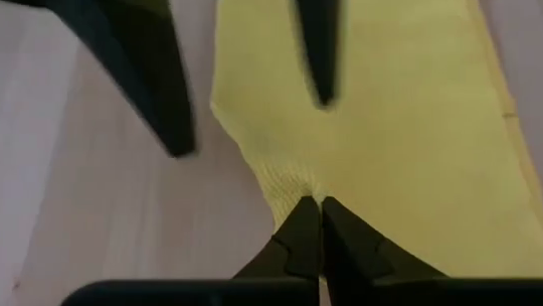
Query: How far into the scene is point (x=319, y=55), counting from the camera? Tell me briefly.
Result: That's 85mm.
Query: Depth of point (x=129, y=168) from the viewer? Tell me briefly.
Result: That's 187mm.
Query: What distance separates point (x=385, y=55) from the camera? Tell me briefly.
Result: Somewhere near 176mm.
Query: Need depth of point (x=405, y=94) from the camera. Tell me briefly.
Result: It's roughly 167mm from the lens.
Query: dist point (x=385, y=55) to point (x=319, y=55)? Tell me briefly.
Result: Looks like 108mm.
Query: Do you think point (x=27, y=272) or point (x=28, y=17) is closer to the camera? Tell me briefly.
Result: The nearer one is point (x=27, y=272).
